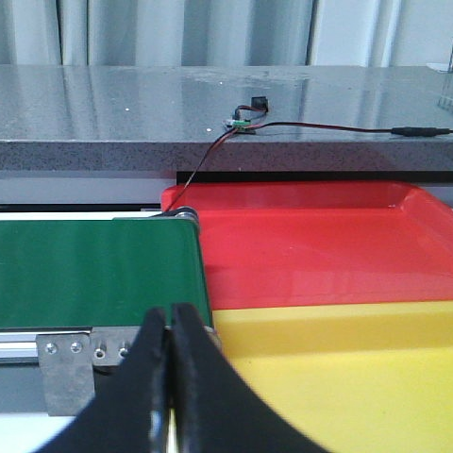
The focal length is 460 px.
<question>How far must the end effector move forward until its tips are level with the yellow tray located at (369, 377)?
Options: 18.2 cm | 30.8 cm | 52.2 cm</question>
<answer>18.2 cm</answer>
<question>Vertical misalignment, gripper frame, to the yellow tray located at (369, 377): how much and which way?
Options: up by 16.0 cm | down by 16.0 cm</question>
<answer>down by 16.0 cm</answer>
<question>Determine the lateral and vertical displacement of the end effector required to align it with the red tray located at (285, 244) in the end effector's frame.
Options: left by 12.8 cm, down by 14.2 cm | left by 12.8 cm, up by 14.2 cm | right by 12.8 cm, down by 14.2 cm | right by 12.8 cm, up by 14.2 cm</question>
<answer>right by 12.8 cm, down by 14.2 cm</answer>
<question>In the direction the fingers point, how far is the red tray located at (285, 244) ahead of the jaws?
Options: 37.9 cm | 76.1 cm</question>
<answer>37.9 cm</answer>
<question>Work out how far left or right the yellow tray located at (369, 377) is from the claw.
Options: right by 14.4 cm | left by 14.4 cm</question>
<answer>right by 14.4 cm</answer>
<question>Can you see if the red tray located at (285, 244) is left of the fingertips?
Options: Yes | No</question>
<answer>No</answer>
